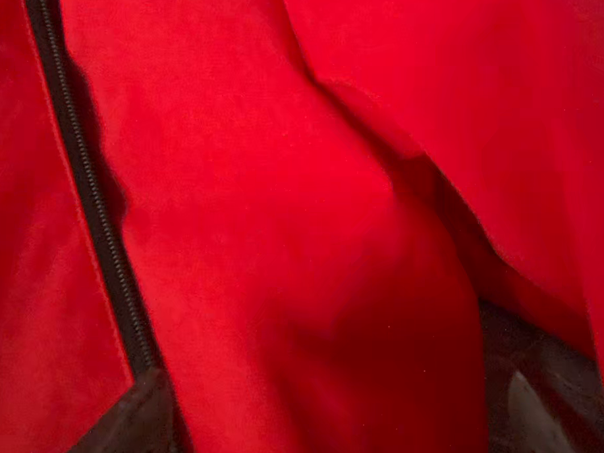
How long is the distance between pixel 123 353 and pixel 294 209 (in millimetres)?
69

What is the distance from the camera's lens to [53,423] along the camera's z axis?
142 mm

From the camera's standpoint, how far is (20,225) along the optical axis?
0.146 m

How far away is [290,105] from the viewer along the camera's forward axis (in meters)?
0.124

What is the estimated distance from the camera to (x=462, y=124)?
0.105m

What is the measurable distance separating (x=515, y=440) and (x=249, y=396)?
6.5 centimetres

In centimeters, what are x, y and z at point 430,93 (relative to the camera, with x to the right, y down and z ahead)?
(3.3, -3.2, 10.7)

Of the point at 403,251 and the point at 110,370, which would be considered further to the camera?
the point at 110,370

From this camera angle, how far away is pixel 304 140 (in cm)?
12.4

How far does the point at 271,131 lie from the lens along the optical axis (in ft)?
0.416

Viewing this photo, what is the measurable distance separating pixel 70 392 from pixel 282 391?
0.065 metres

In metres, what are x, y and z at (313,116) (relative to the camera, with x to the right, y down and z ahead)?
(0.004, -0.030, 0.123)

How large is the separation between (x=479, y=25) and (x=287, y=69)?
54 mm

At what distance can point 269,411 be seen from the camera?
124 millimetres

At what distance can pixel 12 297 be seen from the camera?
144mm

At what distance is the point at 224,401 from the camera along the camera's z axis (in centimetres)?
13.0

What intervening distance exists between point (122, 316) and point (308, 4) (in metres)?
0.106

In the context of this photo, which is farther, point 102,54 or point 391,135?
point 102,54

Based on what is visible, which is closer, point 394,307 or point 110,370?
point 394,307

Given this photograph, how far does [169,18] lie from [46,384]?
10.6 centimetres

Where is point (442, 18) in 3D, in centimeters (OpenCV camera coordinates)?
(3.5, -4.9, 10.2)
